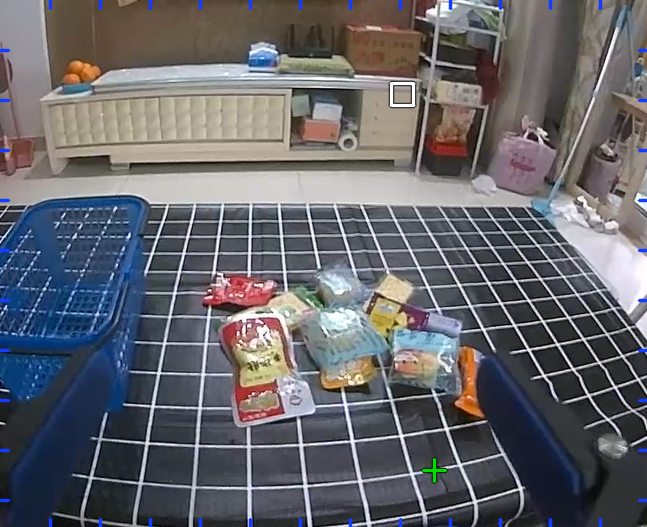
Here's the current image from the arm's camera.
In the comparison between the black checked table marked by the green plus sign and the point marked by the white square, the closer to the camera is the black checked table marked by the green plus sign.
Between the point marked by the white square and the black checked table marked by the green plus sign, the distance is 175.5 centimeters.
